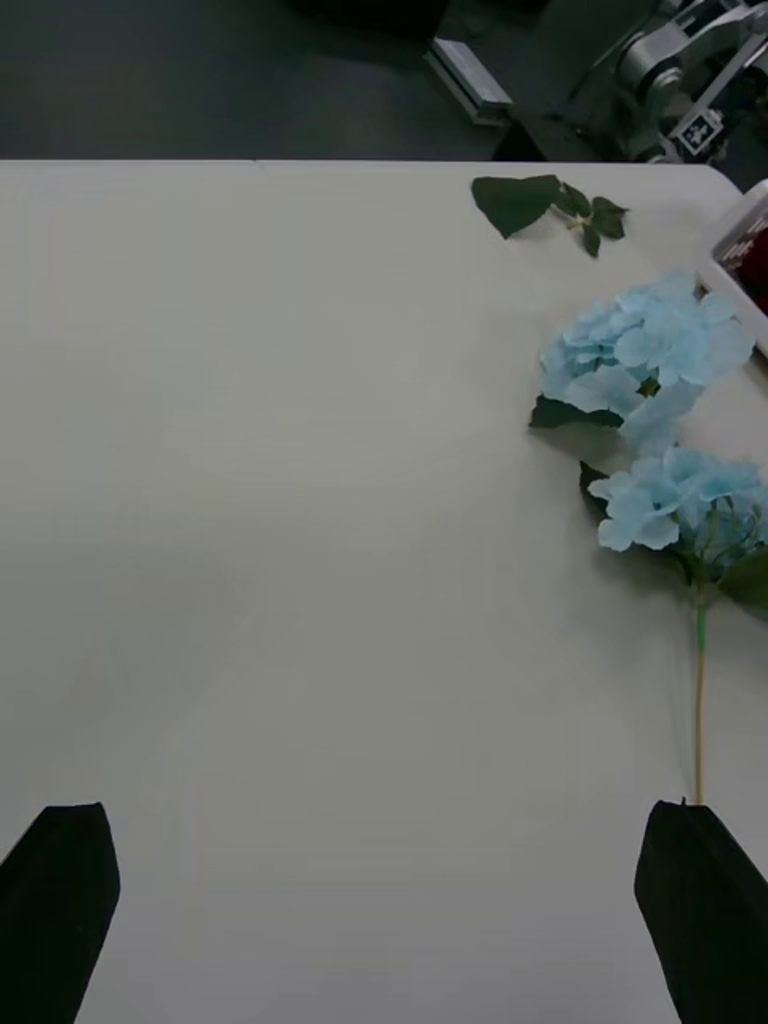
Operator: If this photo were cut into a left photo and a right photo, which one, left or right, would the broad leaf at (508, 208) mostly fit into?
Robot: right
Operator: With the gripper at the image centre, which of its sides is more likely to bump the broad leaf, right or left?
Robot: right
